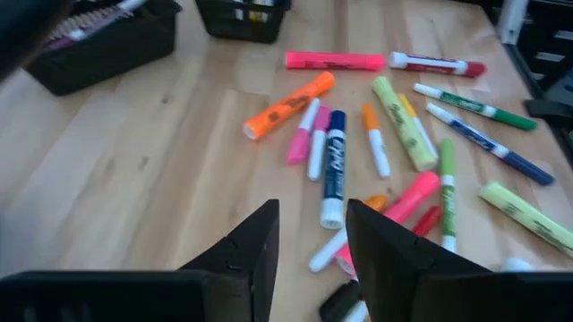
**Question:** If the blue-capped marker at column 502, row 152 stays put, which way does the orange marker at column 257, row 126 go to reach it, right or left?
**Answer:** right

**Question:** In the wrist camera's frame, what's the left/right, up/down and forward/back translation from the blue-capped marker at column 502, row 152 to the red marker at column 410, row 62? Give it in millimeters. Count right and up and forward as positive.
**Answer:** [-65, 111, 62]

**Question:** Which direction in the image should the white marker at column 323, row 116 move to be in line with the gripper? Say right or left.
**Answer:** left

